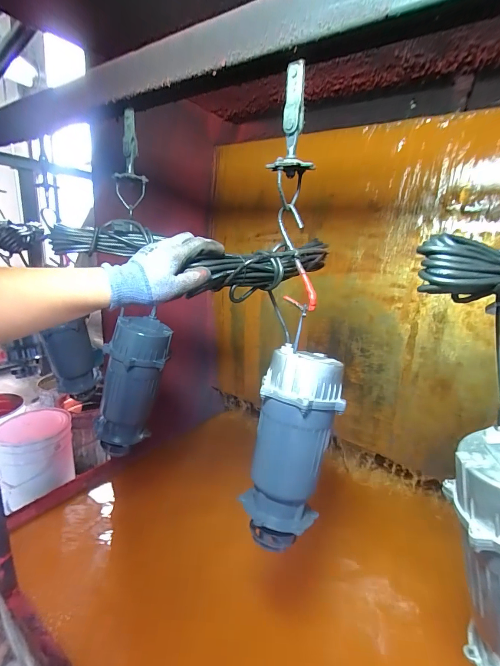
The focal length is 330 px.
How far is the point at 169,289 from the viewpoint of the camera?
0.460 metres

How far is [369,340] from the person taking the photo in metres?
1.250

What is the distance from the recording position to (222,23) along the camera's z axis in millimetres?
490

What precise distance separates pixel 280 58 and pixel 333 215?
823 millimetres

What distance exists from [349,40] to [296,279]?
866mm

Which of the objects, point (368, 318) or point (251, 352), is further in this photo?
point (251, 352)

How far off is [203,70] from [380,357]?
1.039 meters

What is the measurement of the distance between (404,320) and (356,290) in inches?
7.85

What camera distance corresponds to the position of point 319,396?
585 mm

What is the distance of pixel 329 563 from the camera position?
1119 millimetres

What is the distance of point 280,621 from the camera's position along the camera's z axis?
1.019 meters

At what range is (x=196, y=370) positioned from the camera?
1.837 metres

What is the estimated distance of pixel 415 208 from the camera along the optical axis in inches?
43.11

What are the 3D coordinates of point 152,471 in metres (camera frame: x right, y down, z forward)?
(-0.413, 0.586, 1.398)

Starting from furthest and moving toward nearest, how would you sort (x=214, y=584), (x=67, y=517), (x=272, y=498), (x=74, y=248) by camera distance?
(x=67, y=517)
(x=214, y=584)
(x=74, y=248)
(x=272, y=498)

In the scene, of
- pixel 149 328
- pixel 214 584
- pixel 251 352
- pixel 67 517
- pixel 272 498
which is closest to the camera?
pixel 272 498

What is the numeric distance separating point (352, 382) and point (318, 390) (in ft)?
2.649

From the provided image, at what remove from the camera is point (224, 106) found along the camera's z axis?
1370 mm

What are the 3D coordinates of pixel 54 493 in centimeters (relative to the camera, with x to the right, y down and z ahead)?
(-77.1, 63.2, 130.1)

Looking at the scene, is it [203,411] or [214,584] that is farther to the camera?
[203,411]

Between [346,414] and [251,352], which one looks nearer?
[346,414]

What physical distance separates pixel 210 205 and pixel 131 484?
1.262m

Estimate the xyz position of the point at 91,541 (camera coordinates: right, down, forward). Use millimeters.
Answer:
(-604, 796, 1259)
